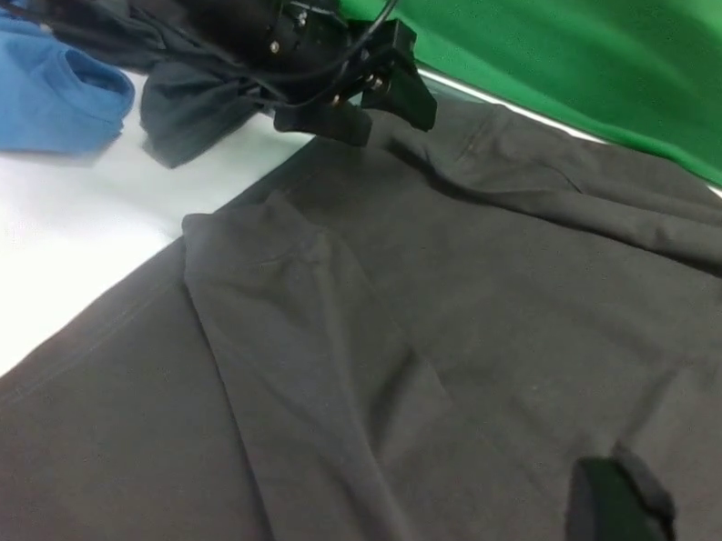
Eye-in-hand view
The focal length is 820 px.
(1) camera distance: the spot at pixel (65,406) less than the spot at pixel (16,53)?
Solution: yes
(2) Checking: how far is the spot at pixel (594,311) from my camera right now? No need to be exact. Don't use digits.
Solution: fifty-four centimetres
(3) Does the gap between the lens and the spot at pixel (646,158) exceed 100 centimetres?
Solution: no
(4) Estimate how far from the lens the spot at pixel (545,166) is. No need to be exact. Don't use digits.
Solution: sixty-two centimetres
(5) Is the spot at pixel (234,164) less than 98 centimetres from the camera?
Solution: yes
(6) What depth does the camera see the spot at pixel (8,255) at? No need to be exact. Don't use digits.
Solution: fifty-nine centimetres
